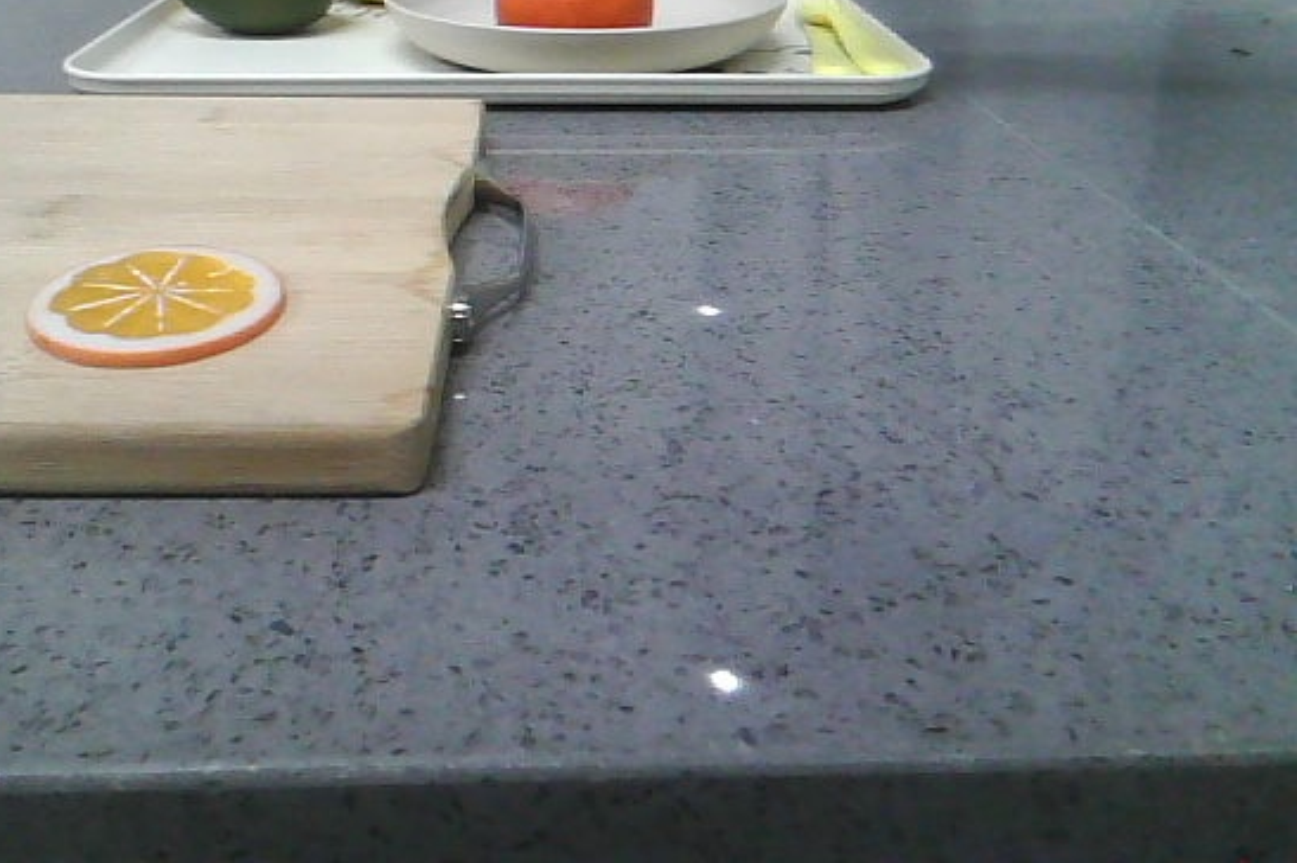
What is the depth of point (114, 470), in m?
0.23
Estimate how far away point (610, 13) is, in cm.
49.0
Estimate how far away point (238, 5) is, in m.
0.58
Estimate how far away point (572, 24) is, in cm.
49.0
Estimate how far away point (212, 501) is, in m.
0.23
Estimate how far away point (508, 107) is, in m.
0.49
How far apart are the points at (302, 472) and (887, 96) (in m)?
0.34
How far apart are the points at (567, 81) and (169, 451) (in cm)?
29.6
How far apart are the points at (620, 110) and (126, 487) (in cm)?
30.3
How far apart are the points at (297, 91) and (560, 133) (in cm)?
11.0
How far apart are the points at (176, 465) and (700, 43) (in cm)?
33.2
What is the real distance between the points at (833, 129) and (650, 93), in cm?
7.8
